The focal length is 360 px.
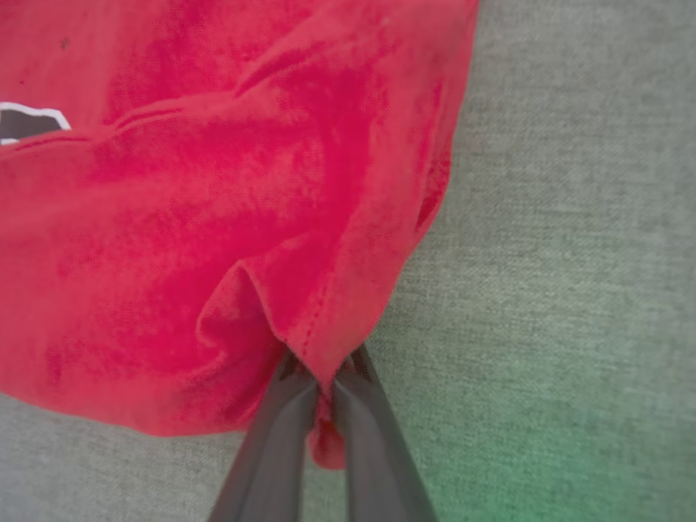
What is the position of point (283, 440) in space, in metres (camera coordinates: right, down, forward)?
(-0.011, 0.032, 0.062)

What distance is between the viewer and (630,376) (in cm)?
8.4

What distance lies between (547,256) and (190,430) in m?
0.104

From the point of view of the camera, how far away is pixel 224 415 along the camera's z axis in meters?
0.095

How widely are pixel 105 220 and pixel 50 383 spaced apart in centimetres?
5.4

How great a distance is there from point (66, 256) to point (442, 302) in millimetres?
115

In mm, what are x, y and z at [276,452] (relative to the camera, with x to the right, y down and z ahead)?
(-12, 32, 60)

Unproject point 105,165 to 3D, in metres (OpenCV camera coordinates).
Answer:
(-0.074, -0.029, 0.104)

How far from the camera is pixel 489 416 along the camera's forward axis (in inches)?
3.49

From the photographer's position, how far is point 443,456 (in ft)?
0.294

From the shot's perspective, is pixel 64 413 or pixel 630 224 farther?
pixel 64 413

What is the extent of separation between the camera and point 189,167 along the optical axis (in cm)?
9.9

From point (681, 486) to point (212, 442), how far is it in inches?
4.52

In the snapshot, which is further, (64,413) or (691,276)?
(64,413)

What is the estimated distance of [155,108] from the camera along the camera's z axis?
0.332 feet

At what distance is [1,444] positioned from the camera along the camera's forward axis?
0.121 m

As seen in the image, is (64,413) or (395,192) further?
(64,413)

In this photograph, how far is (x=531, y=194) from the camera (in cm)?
9.2

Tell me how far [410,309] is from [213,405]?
0.058 metres

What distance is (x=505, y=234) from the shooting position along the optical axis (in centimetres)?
9.2

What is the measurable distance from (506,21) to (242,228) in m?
0.090
